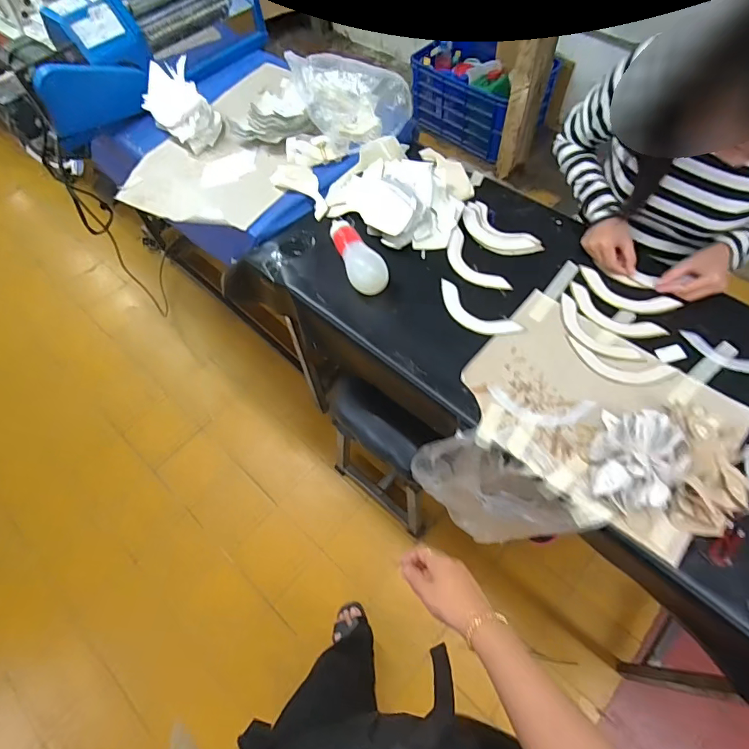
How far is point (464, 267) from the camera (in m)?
0.858
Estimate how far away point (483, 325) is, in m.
0.805
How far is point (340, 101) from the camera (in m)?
0.918
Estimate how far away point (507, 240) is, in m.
0.886
